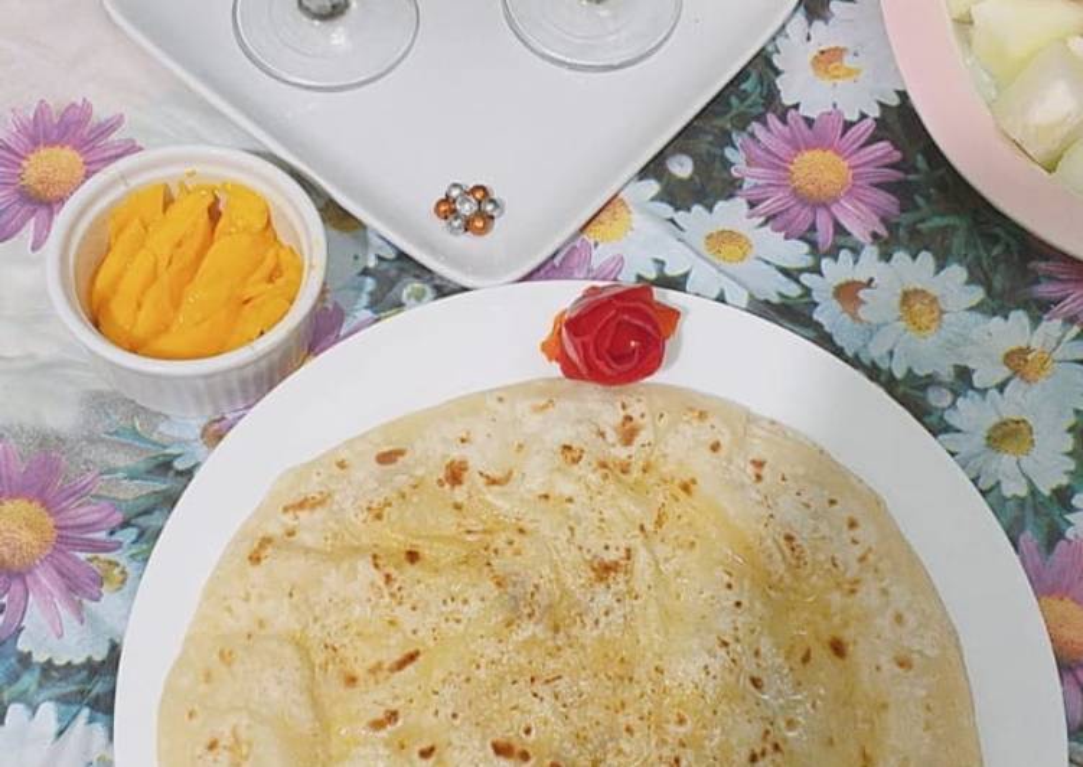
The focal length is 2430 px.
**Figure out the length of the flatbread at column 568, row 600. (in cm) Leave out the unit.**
21.8

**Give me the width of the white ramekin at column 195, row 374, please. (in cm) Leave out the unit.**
8.6

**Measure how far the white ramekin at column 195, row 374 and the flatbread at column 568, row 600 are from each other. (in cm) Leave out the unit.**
13.3

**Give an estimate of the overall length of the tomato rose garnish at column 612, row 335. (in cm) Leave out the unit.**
4.3

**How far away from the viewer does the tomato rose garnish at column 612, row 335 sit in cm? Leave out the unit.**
73.9

